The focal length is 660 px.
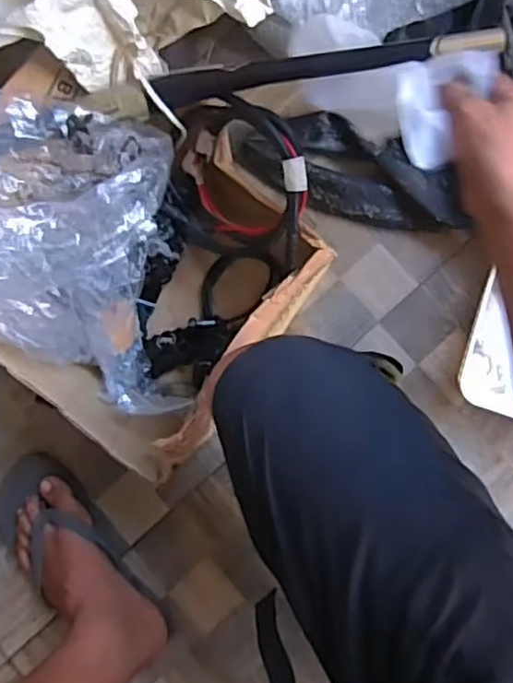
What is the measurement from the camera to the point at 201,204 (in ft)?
2.457

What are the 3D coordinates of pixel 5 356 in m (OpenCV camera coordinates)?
(-0.245, 0.009, 0.671)

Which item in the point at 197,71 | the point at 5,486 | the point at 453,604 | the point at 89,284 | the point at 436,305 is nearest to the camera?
the point at 453,604

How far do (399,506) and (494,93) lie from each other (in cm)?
32.4

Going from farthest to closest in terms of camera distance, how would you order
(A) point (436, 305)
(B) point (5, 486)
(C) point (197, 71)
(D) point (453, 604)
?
1. (B) point (5, 486)
2. (A) point (436, 305)
3. (C) point (197, 71)
4. (D) point (453, 604)

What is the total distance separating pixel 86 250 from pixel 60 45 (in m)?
0.189

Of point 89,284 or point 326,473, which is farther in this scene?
point 89,284

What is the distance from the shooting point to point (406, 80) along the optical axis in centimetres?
48.7

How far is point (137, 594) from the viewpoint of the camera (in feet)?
2.592

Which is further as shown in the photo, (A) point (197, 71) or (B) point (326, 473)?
(A) point (197, 71)

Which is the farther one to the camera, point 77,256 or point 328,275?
point 328,275

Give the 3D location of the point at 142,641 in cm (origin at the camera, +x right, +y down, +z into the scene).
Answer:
(-12.1, 32.0, 77.3)

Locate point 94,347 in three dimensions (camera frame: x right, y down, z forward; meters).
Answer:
(-0.177, 0.002, 0.746)

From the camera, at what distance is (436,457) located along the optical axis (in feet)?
1.703

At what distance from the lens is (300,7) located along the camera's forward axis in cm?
65.3

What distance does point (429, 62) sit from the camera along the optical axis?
53.7 centimetres

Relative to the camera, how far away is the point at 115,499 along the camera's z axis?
0.830m

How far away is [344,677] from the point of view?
0.518 meters

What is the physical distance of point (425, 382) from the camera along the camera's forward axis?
0.771m

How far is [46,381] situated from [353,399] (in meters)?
0.340

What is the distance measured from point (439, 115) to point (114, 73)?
1.123 feet

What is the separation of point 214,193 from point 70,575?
453 mm

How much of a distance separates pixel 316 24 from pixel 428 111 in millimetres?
167
